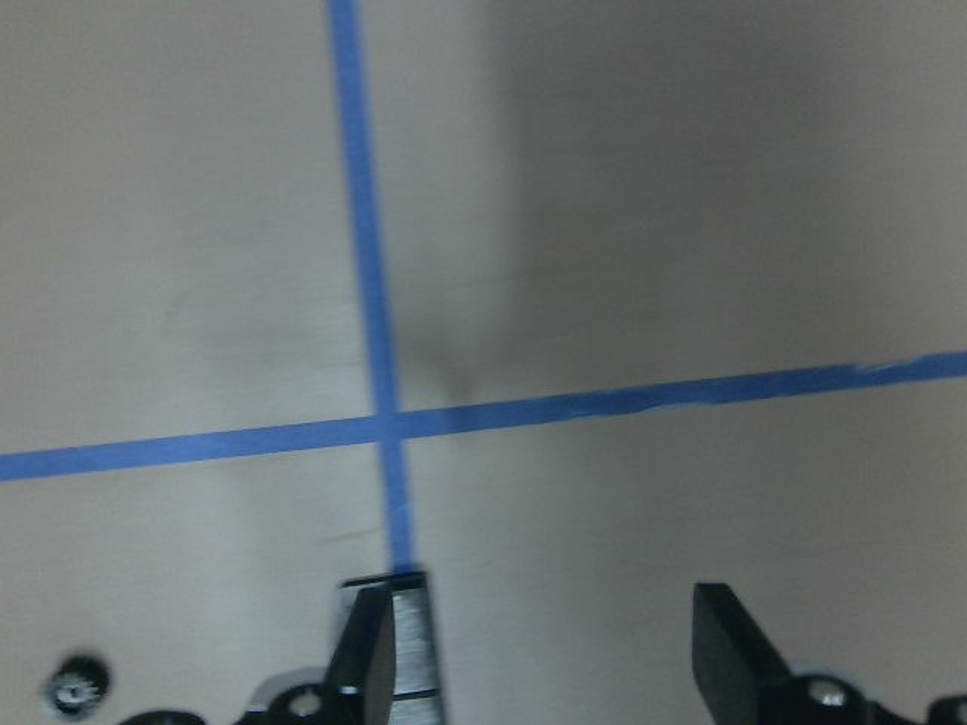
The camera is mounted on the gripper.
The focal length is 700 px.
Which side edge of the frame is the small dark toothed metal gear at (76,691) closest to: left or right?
Left
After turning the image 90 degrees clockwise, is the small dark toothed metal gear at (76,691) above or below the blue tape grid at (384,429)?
Above
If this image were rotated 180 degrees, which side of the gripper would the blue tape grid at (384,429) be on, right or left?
Right
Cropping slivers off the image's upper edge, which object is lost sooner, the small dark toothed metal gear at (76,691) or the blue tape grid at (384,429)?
The blue tape grid
